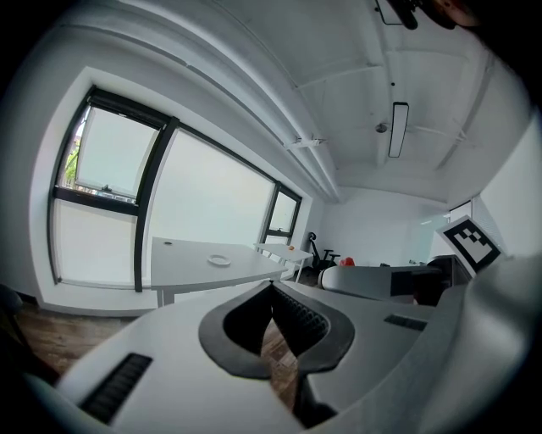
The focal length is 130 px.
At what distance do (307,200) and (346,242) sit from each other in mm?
1413

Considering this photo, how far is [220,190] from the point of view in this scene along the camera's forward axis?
1.387 meters

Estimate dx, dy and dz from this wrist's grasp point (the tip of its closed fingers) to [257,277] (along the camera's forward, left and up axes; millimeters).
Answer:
(587, 82, -295)

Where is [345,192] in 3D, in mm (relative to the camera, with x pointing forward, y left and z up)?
(2922, -1868, 618)

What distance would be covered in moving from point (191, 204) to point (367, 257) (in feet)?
11.053

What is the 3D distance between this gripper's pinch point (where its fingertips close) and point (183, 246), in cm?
90.1

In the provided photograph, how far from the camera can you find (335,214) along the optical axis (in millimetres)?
2981

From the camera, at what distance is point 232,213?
1565 millimetres

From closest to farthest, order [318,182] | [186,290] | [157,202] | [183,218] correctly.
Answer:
[186,290], [157,202], [183,218], [318,182]

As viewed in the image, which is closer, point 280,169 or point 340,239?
point 280,169

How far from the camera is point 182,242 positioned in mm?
811

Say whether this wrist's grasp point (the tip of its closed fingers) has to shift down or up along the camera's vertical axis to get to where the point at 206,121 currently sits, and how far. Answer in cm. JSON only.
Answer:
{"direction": "up", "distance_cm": 82.6}

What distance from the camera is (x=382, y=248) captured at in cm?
225.1

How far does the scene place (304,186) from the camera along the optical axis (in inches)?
85.28

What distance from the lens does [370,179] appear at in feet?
8.512

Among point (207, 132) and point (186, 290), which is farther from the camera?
point (207, 132)

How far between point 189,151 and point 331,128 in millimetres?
2352

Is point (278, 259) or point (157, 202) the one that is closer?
point (157, 202)

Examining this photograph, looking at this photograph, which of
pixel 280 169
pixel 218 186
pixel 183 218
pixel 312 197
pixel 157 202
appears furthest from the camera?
pixel 312 197

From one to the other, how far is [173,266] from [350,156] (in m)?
3.582

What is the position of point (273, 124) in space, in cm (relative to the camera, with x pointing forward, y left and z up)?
(99.8, -2.1, 83.7)

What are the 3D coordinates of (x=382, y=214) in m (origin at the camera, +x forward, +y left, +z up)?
(2.363, -2.533, 0.058)

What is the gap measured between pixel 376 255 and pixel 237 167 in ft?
10.555

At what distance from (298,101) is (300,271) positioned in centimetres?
255.4

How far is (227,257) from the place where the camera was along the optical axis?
32.90 inches

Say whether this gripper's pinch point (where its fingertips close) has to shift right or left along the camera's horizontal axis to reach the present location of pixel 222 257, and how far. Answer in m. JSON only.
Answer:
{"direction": "left", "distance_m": 0.328}

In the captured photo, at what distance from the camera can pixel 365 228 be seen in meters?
2.541
